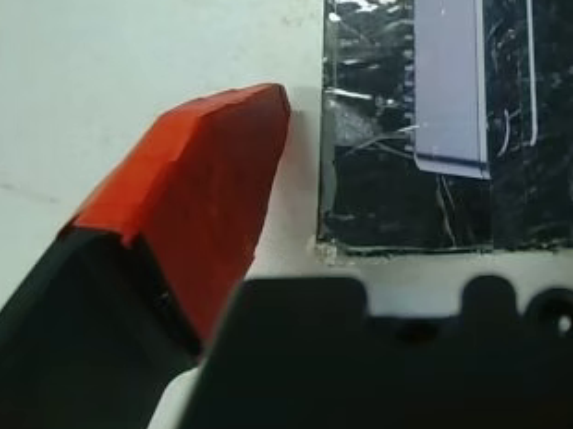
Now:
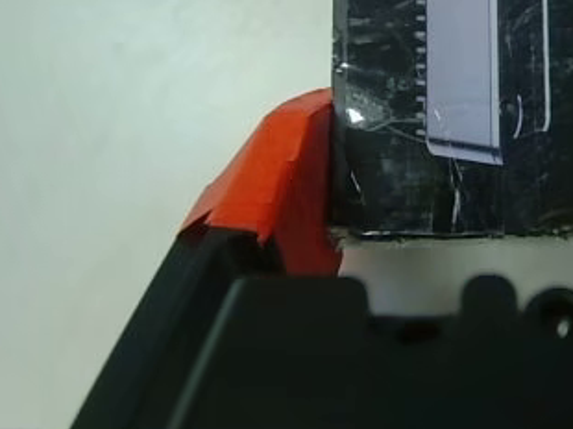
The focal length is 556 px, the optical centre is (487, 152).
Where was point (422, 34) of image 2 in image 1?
moved
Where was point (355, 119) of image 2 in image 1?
moved
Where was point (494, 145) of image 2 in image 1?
moved
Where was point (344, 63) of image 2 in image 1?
moved
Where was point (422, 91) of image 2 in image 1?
moved
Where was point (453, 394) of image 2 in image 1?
on the gripper
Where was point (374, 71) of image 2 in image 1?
moved
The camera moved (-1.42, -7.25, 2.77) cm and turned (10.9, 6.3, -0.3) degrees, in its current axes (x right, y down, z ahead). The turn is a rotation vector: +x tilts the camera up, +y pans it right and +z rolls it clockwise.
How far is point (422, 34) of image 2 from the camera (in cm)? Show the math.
Match in image 1: it moved, so can't triangulate
Depth by eye ≈ 10.7 cm
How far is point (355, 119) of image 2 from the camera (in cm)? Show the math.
Match in image 1: it moved, so can't triangulate
Depth by eye ≈ 10.5 cm
